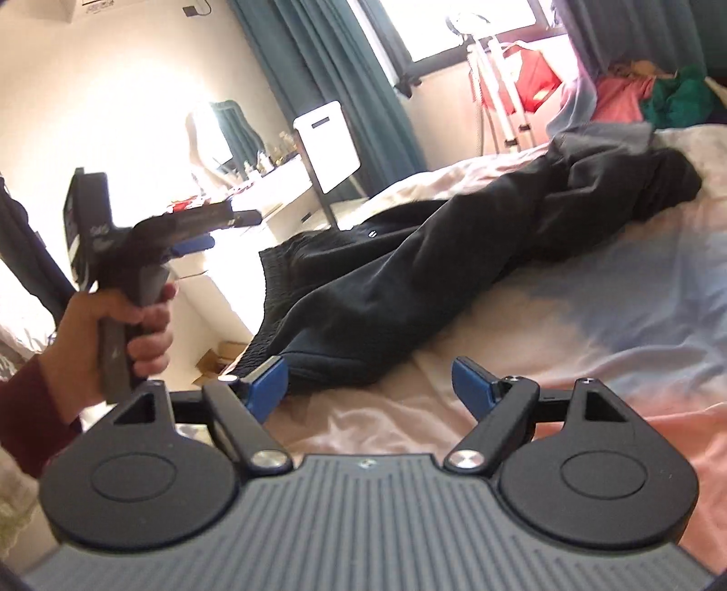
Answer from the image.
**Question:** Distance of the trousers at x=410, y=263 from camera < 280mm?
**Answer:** no

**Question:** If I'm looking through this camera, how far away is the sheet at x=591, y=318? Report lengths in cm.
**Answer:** Maybe 29.6cm.

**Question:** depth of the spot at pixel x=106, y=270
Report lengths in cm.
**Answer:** Approximately 20.3cm.

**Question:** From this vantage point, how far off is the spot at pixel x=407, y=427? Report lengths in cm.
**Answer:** The spot at pixel x=407, y=427 sits about 29.7cm away.

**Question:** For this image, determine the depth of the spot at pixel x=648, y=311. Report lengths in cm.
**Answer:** I'd estimate 26.0cm.

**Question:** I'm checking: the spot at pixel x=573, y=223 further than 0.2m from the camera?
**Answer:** yes

